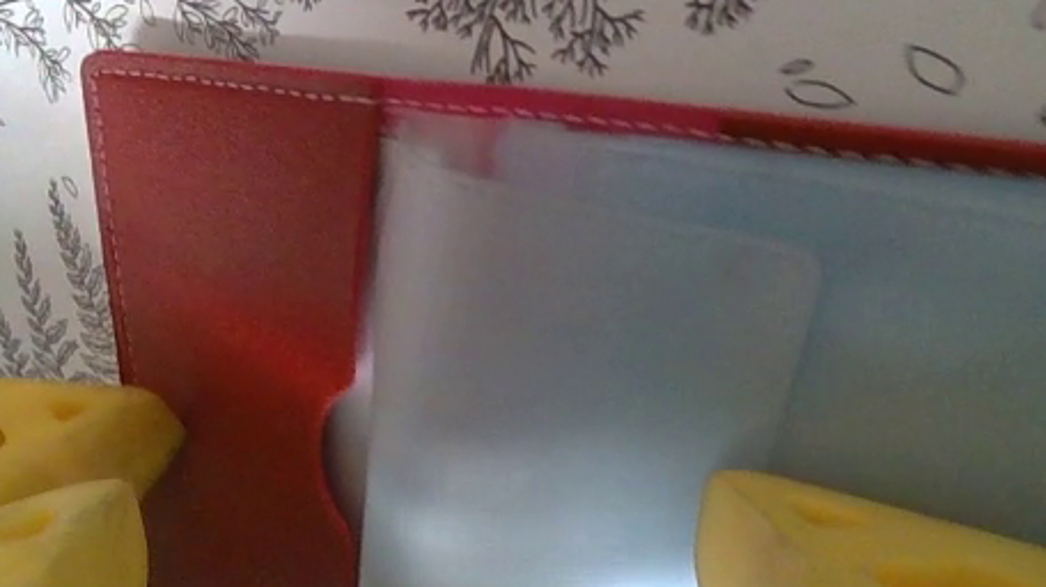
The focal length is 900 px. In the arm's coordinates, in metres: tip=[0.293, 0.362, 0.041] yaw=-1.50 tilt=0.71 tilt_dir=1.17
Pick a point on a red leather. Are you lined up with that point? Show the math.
Red leather: pixel (237, 170)
Going straight down, the gripper lands at: (522, 446)
Gap right in the picture ≈ -0.048 m
Gap up in the picture ≈ 0.030 m
Picture right, in the arm's axes = (cos(yaw), sin(yaw)) = (cos(-1.50), sin(-1.50)) = (0.071, -0.997)
Picture up, in the arm's axes = (-sin(yaw), cos(yaw)) = (0.997, 0.071)
Move = gap right * picture right + gap up * picture up = -0.048 * (0.071, -0.997) + 0.030 * (0.997, 0.071) = (0.027, 0.050) m
Target = tip + move = (0.293, 0.362) + (0.027, 0.050) = (0.320, 0.412) m
Length of the move = sqrt(0.027^2 + 0.050^2) = 0.057 m
Lined up (within 0.02 m)? 0.057 >= 0.02, so no
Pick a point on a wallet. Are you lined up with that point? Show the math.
Wallet: pixel (462, 331)
Going straight down, the gripper lands at: (522, 446)
Gap right in the picture ≈ -0.008 m
Gap up in the picture ≈ 0.014 m
Picture right, in the arm's axes = (cos(yaw), sin(yaw)) = (cos(-1.50), sin(-1.50)) = (0.071, -0.997)
Picture up, in the arm's axes = (-sin(yaw), cos(yaw)) = (0.997, 0.071)
Move = gap right * picture right + gap up * picture up = -0.008 * (0.071, -0.997) + 0.014 * (0.997, 0.071) = (0.013, 0.009) m
Target = tip + move = (0.293, 0.362) + (0.013, 0.009) = (0.306, 0.371) m
Length of the move = sqrt(0.013^2 + 0.009^2) = 0.016 m
Lined up (within 0.02 m)? 0.016 < 0.02, so yes
